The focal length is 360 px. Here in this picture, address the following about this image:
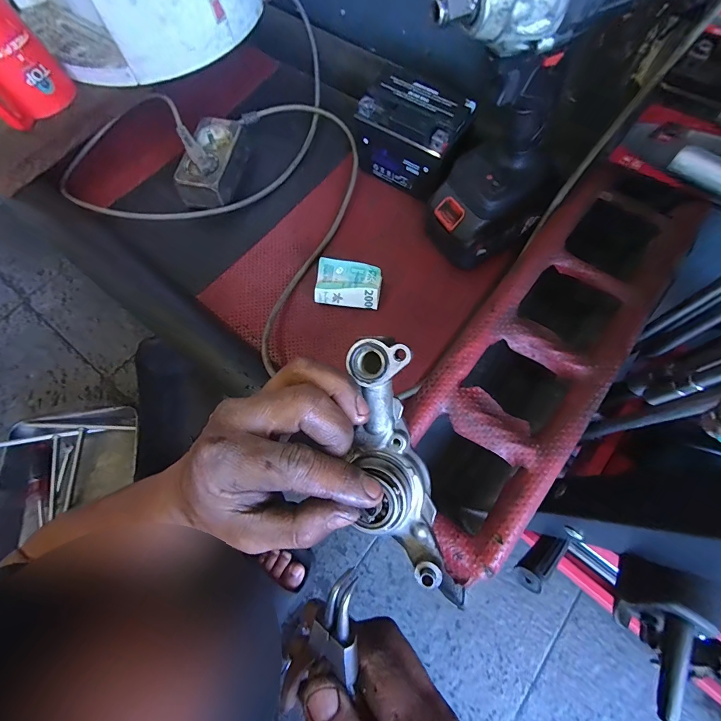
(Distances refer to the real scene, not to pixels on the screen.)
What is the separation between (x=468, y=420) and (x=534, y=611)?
503 millimetres

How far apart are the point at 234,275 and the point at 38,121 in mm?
276

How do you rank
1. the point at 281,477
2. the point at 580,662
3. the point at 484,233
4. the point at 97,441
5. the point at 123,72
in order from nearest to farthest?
the point at 281,477
the point at 484,233
the point at 123,72
the point at 580,662
the point at 97,441

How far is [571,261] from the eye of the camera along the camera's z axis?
287mm

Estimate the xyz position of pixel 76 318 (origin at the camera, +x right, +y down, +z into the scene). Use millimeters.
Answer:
(-613, -90, 769)

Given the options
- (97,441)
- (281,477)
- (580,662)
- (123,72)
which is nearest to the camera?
(281,477)

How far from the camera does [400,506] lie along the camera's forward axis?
0.626 feet

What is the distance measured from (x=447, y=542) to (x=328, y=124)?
19.25 inches

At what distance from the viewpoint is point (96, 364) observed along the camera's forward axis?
2.387 ft

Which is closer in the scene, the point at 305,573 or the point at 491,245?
the point at 491,245

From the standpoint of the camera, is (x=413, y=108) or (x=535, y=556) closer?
(x=413, y=108)

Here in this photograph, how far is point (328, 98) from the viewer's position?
1.510 ft

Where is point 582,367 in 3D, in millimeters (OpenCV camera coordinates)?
(158, 5, 254)

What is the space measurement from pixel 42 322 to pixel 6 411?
19.5cm

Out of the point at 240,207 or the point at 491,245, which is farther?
the point at 240,207

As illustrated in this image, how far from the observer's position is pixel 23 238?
818mm

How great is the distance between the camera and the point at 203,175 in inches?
15.54

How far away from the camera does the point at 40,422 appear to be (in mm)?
640

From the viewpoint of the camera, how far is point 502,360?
13.20 inches

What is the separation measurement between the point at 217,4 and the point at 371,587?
2.611 feet

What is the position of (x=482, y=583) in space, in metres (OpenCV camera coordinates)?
(0.195, 0.355, 0.567)

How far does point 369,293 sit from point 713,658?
15.50 inches

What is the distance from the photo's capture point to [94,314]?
759mm
